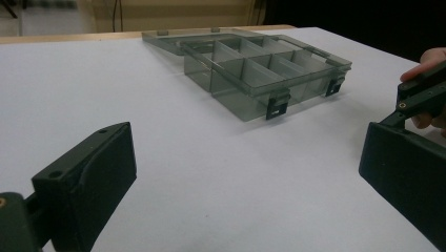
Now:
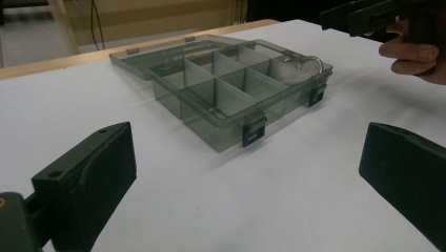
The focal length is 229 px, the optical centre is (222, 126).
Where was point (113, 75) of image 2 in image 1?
[144, 50]
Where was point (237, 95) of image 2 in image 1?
[264, 73]
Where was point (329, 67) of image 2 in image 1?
[348, 63]
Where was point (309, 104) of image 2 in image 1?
[326, 95]
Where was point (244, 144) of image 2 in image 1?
[267, 117]
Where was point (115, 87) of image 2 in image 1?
[146, 60]
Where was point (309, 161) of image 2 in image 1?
[326, 139]
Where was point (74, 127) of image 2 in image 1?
[111, 87]
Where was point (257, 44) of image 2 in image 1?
[280, 39]
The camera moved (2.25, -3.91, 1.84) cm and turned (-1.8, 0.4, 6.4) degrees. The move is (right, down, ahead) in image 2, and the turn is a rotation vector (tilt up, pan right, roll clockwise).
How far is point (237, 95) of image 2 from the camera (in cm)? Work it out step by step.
Match in image 1: (264, 73)
Lens distortion: small
Without the rotation = (264, 73) rotated by (1.8, -0.4, -6.4) degrees = (256, 61)
Shift in y = 61 - 95 = -34 px
Pixels from centre = 61 - 126 = -65 px
Depth = (focal length · move down - pixels from centre · move ahead) / shift = (229 · (-3.91) - (-65) · 1.84) / (-34) = (-895.39 - (-119.6)) / (-34) = -775.79 / (-34) = 22.8 cm
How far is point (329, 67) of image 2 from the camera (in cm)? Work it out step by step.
Match in image 1: (348, 63)
Lens distortion: small
Without the rotation = (348, 63) rotated by (1.8, -0.4, -6.4) degrees = (339, 42)
Shift in y = 42 - 67 = -25 px
Pixels from centre = 42 - 126 = -84 px
Depth = (focal length · move down - pixels from centre · move ahead) / shift = (229 · (-3.91) - (-84) · 1.84) / (-25) = (-895.39 - (-154.56)) / (-25) = -740.83 / (-25) = 29.6 cm
